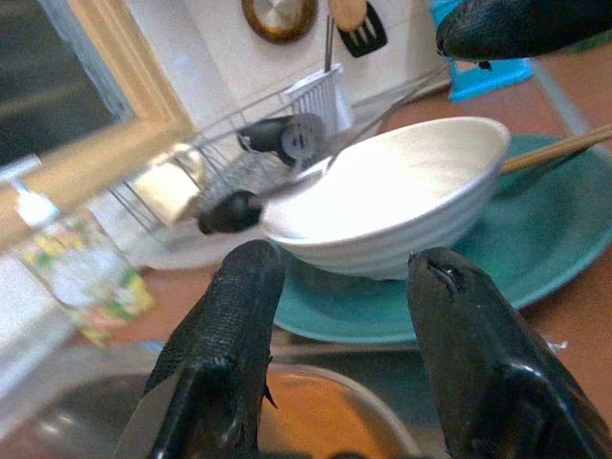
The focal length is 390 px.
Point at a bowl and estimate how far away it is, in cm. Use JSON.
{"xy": [406, 190], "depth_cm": 31.4}
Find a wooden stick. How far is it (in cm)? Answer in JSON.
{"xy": [568, 145], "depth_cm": 23.9}
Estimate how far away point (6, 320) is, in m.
0.425
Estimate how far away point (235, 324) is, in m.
0.065
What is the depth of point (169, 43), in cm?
71.6
